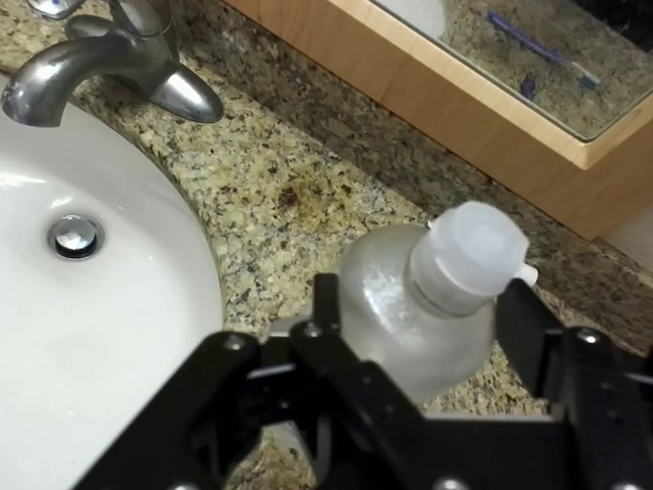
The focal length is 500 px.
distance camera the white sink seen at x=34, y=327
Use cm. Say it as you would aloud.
forty-seven centimetres
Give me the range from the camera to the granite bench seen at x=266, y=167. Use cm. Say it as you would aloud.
forty-eight centimetres
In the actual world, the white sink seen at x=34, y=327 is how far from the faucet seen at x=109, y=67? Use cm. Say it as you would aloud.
twenty-five centimetres
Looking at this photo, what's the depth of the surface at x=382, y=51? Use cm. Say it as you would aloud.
forty-two centimetres
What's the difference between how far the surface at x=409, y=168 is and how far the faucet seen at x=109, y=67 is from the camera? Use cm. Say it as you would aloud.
ten centimetres
